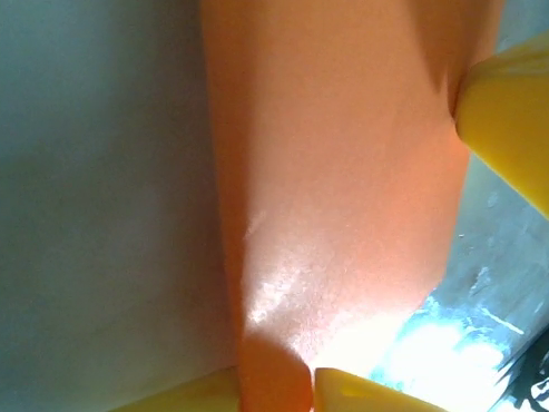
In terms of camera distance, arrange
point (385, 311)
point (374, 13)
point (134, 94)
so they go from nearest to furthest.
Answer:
1. point (134, 94)
2. point (374, 13)
3. point (385, 311)

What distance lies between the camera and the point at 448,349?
189 mm

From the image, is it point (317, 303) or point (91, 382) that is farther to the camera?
point (317, 303)

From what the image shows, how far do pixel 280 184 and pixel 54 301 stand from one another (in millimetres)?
43

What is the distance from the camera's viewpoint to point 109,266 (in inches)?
2.73

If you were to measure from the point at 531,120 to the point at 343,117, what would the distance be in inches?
1.54

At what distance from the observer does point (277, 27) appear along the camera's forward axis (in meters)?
0.07

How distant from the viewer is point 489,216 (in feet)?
0.53

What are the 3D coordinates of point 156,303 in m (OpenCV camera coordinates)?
(-0.021, 0.017, 0.078)

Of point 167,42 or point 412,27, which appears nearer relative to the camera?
point 167,42

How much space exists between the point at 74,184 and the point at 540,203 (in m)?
0.09

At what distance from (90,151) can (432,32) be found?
0.07 m

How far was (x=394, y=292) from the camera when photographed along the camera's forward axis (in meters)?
0.13

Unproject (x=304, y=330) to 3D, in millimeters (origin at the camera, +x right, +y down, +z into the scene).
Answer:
(7, 30, 106)

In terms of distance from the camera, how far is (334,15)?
7.7 cm

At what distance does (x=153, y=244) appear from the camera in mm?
73

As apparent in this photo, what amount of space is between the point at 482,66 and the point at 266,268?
2.74 inches

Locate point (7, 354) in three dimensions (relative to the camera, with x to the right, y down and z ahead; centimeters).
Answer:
(-4.0, 2.2, 6.4)

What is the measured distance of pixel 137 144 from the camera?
6.5cm

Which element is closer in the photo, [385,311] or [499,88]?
[499,88]

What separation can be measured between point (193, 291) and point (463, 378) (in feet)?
0.64

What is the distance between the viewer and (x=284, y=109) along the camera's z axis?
0.08m

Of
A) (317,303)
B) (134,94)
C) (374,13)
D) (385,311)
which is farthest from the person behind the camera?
(385,311)
